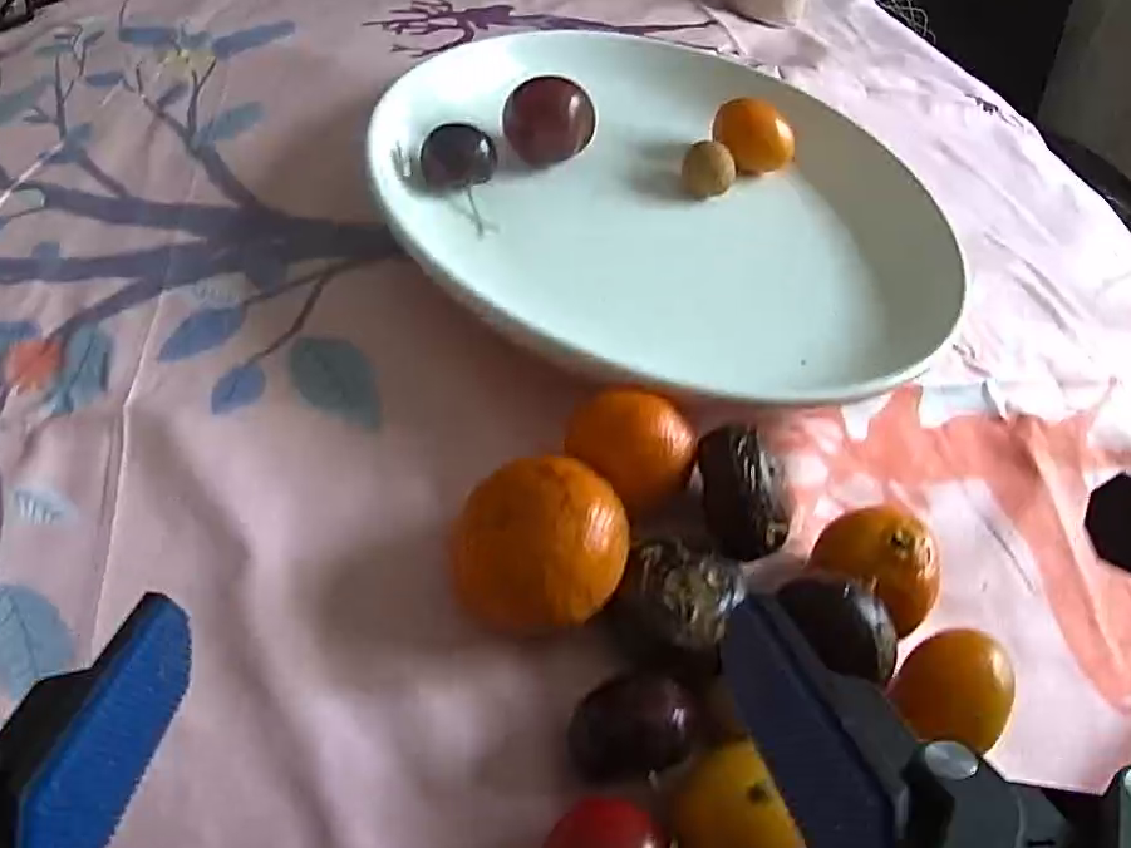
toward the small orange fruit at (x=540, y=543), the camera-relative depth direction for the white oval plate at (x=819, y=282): closer
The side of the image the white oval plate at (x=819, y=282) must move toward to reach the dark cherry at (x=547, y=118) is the left.
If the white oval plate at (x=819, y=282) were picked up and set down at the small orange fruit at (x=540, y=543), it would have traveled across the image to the left.
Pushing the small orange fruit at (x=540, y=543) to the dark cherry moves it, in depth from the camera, farther
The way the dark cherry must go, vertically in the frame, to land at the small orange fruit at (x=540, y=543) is down.
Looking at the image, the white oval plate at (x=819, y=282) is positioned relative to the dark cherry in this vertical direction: down.
